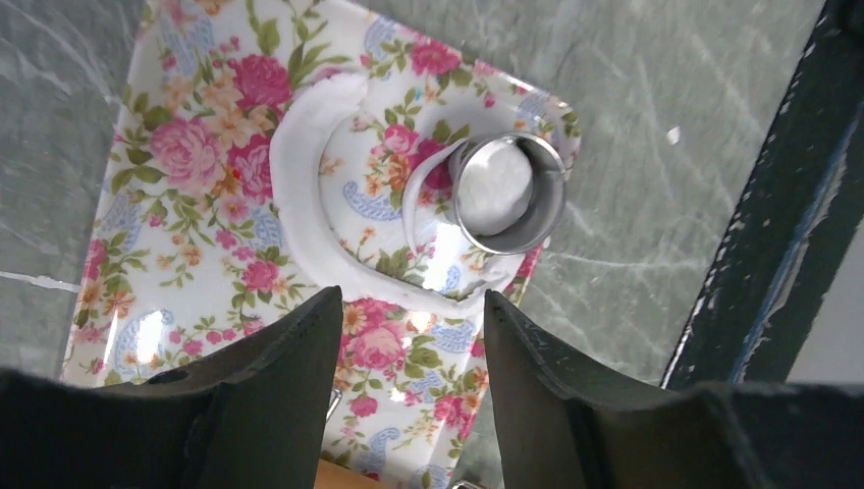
Lining my fingers up with the flowered tray seen at (193, 279) takes a sideways move of 0.114 m to the left.
The fingertips would draw level with the flowered tray seen at (193, 279) after a forward move of 0.044 m.
